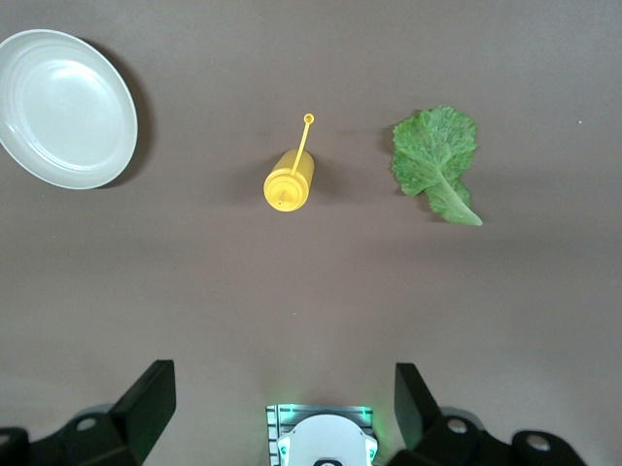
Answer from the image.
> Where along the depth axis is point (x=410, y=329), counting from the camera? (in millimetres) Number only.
619
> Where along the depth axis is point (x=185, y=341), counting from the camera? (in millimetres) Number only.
643
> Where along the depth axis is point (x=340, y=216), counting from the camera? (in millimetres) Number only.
550
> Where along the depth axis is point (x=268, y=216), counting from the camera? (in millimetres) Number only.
554
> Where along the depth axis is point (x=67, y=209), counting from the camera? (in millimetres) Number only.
561
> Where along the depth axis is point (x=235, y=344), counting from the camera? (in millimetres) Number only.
642
